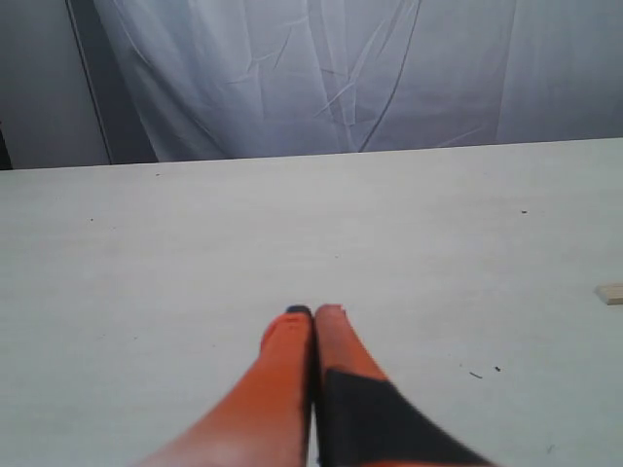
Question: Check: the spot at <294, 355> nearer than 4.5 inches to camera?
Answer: Yes

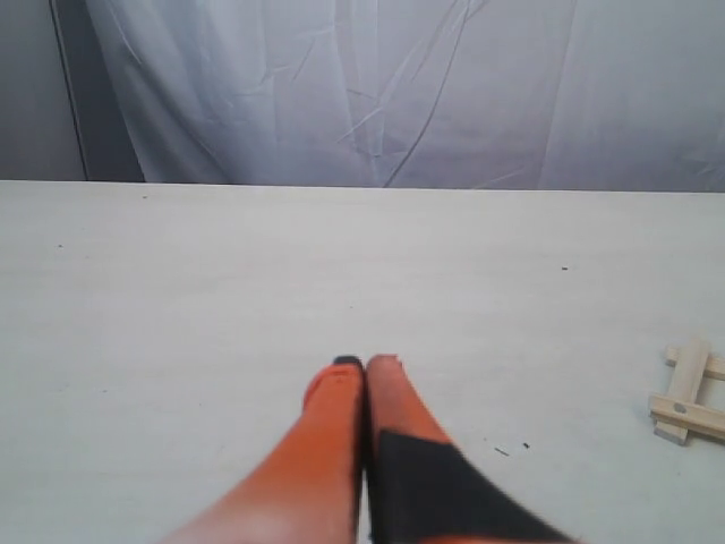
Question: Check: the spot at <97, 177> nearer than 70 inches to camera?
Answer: Yes

